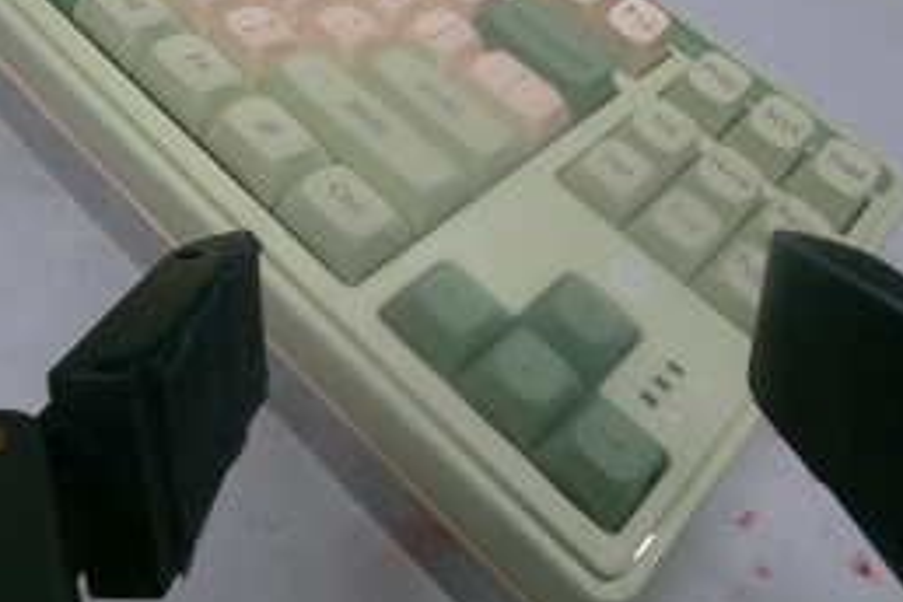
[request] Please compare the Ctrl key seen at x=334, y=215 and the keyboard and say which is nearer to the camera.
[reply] the Ctrl key
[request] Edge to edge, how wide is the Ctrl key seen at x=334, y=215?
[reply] 0.8 inches
